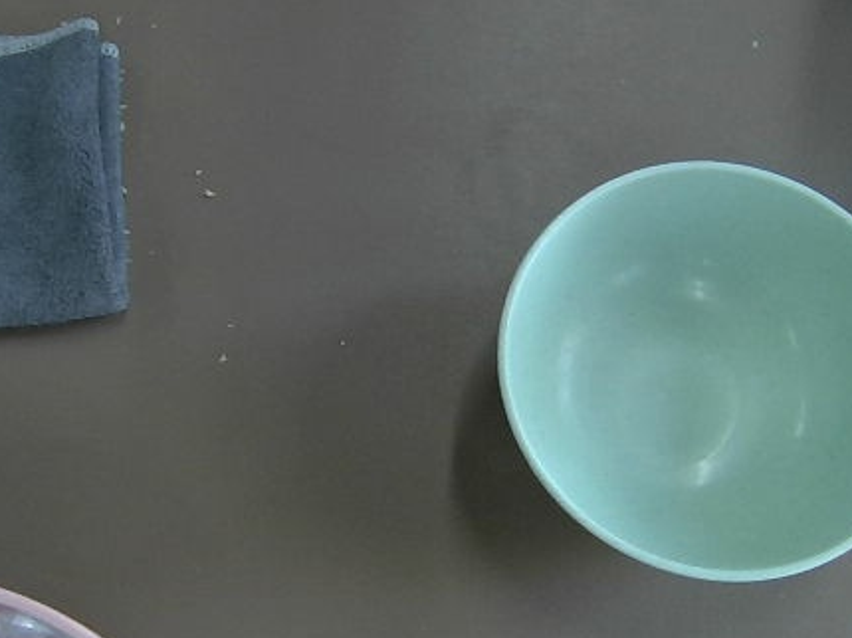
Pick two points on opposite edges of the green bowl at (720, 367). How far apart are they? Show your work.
Physical size ~ 13.4 cm
Edges: (718, 163), (718, 579)
Size in pixels = 579 - 163 = 416 px
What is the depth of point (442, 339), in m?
0.350
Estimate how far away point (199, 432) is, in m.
0.347
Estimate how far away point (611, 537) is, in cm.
27.6
